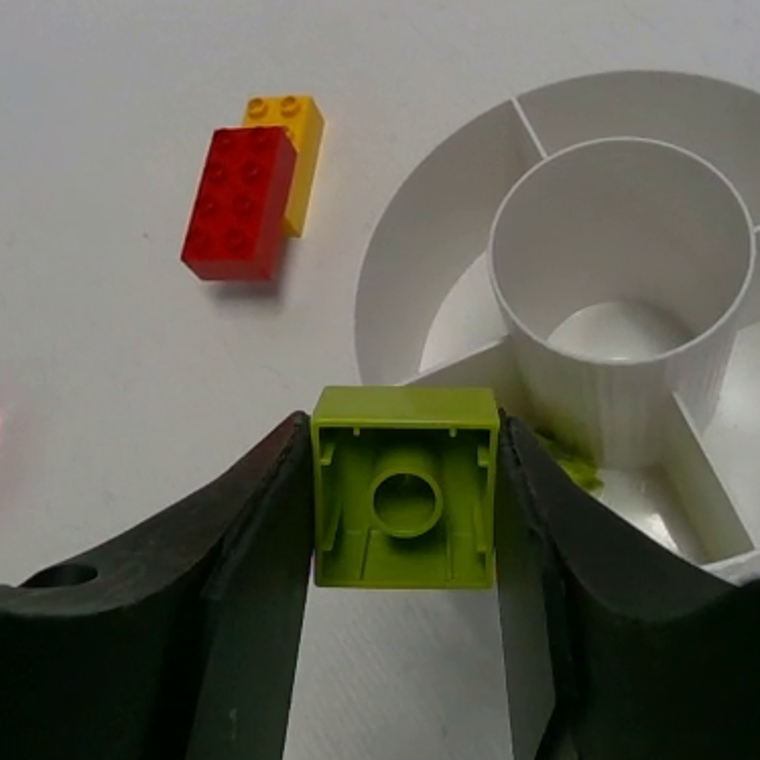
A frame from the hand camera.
| viewer distance to the lime brick at (403, 456) | 13.7 cm |
